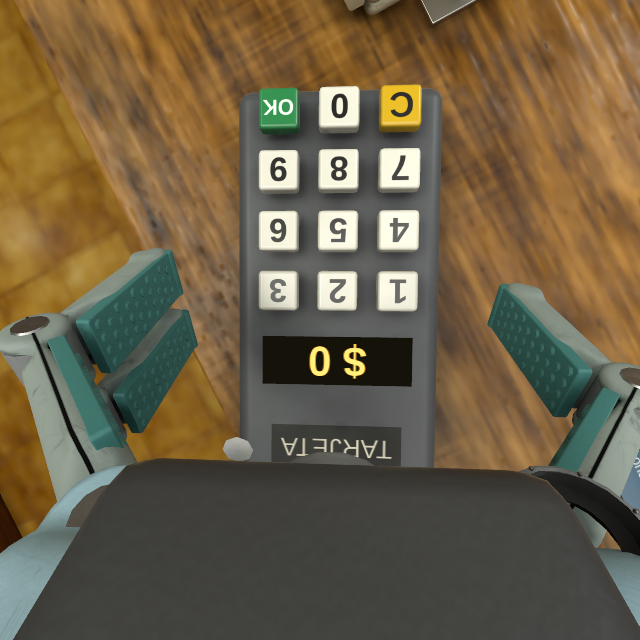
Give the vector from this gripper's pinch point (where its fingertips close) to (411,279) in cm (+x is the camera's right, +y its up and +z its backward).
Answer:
(3.9, 1.3, -3.2)

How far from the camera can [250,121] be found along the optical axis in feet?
0.580

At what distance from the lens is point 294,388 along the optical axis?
18.1 centimetres

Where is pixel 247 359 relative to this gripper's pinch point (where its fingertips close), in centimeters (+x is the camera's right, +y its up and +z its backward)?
(-4.6, -2.9, -5.0)

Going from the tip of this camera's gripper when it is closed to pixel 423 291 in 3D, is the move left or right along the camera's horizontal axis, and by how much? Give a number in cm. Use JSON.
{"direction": "right", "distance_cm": 4.8}

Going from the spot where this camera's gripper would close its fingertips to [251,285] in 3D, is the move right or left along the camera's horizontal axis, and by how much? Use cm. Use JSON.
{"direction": "left", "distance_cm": 4.3}

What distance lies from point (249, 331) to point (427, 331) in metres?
0.095

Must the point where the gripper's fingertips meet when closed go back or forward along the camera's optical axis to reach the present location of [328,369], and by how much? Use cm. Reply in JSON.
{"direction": "forward", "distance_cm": 4.7}

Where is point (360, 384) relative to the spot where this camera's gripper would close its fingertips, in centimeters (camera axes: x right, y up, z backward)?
(1.5, -4.2, -4.6)

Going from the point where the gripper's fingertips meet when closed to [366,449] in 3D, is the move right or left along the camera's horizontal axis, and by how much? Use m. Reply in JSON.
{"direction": "right", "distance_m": 0.019}

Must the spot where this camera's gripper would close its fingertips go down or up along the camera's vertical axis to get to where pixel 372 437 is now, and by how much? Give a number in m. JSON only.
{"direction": "down", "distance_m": 0.070}

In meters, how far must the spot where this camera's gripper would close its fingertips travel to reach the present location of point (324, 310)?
0.037

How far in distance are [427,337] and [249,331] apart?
9.5cm

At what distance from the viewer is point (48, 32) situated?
211 millimetres

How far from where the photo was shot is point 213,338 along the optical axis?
0.699ft

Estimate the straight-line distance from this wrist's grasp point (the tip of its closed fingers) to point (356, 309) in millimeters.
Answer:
47

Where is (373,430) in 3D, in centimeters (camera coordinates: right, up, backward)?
(2.9, -5.9, -17.9)

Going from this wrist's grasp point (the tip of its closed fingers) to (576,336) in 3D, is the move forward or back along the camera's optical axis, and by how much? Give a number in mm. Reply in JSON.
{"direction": "back", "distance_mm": 37}

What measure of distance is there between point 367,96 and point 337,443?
0.183 meters

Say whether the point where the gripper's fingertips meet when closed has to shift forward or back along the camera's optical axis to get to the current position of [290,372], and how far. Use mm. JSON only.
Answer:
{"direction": "forward", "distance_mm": 48}
